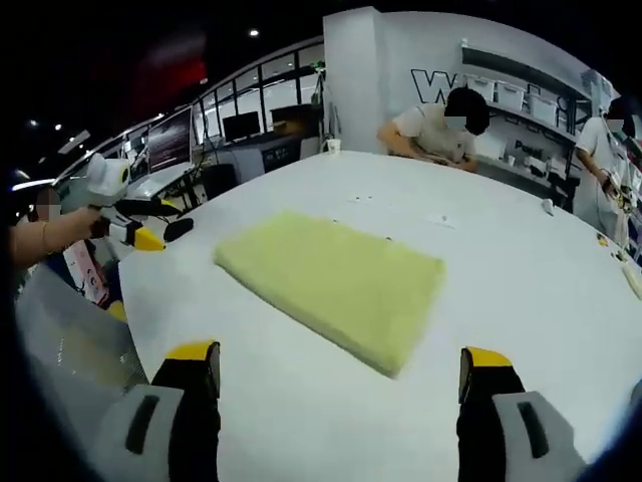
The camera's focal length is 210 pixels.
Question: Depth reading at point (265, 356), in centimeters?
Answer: Somewhere near 25 centimeters.

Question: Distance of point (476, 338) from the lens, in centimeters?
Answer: Roughly 23 centimeters from the viewpoint.

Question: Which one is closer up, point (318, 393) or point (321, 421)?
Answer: Point (321, 421) is closer.

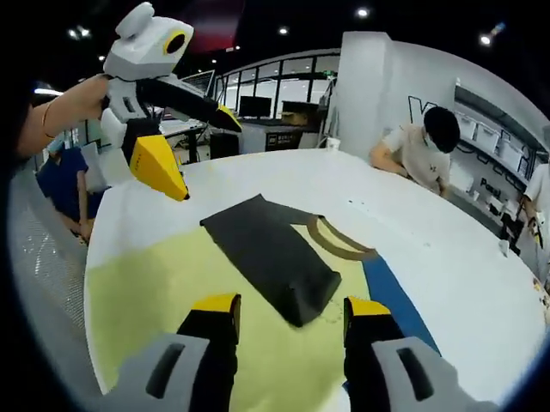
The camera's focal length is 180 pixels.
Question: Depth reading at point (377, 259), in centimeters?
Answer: Somewhere near 27 centimeters.

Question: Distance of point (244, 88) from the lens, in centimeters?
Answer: Roughly 425 centimeters from the viewpoint.

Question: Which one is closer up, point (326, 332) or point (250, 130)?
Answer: Point (326, 332) is closer.

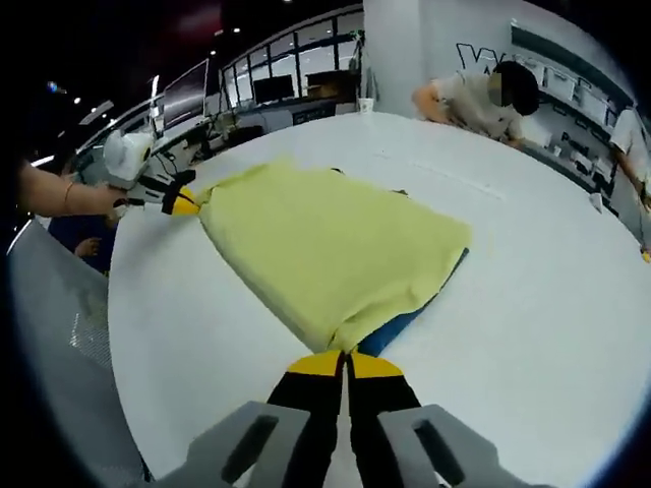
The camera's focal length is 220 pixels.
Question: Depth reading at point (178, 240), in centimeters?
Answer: Somewhere near 26 centimeters.

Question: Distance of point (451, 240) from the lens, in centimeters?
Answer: Roughly 20 centimeters from the viewpoint.

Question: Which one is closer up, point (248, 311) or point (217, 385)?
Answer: Point (217, 385) is closer.

